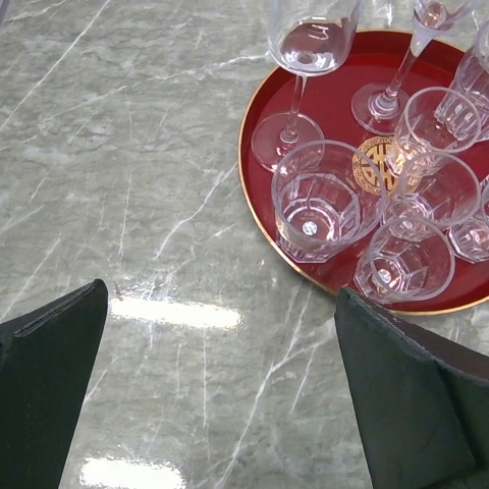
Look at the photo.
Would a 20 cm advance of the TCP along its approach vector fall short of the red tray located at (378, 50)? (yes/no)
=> Yes.
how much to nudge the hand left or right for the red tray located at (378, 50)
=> 0.16 m to the right.
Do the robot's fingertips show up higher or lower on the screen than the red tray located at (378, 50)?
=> Lower.
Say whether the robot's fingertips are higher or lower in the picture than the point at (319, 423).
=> Higher.
